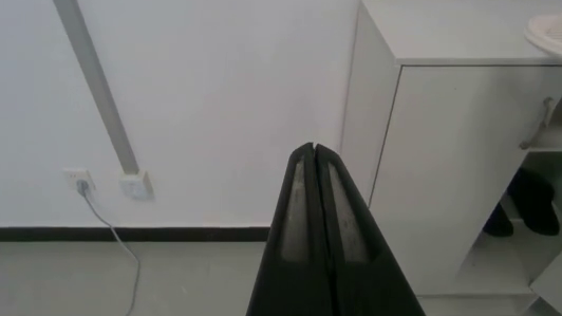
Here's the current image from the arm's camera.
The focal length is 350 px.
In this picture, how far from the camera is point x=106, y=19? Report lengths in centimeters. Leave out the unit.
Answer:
75.4
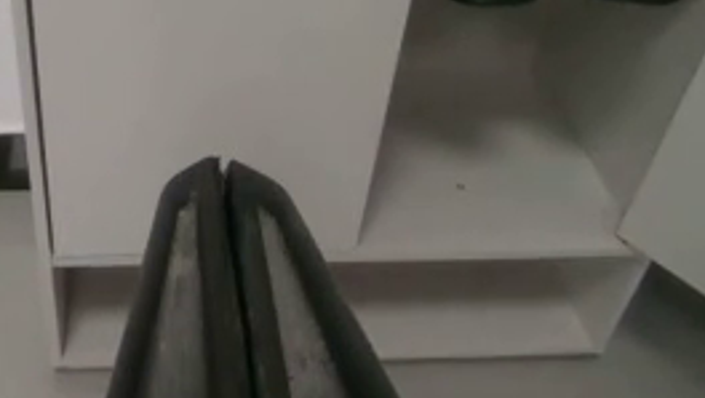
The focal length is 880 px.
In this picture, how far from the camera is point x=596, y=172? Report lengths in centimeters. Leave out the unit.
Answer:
94.4
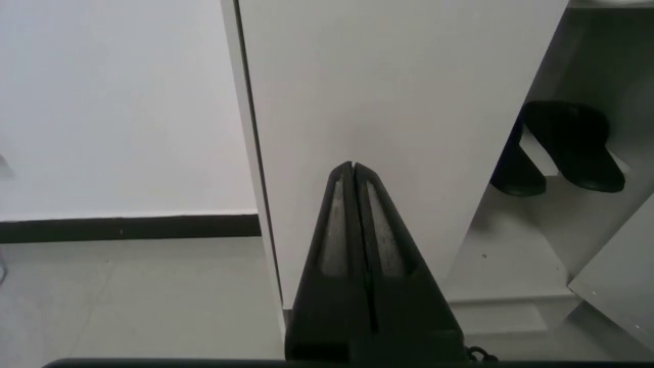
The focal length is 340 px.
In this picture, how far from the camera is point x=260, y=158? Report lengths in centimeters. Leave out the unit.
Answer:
33.6
